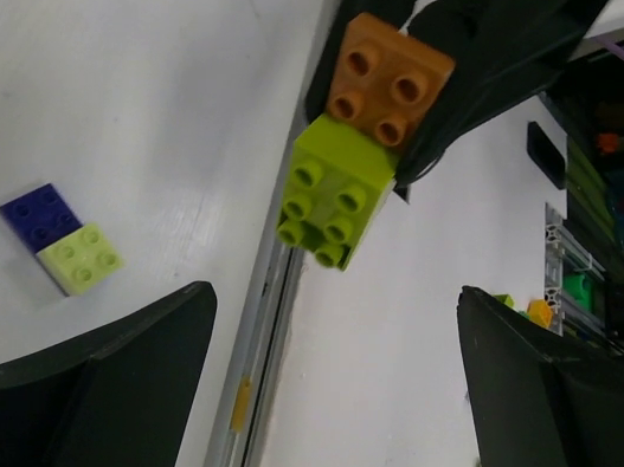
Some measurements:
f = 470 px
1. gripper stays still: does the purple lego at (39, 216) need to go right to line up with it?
Yes.
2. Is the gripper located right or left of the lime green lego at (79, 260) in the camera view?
Right.
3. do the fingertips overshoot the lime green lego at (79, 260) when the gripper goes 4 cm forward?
No.
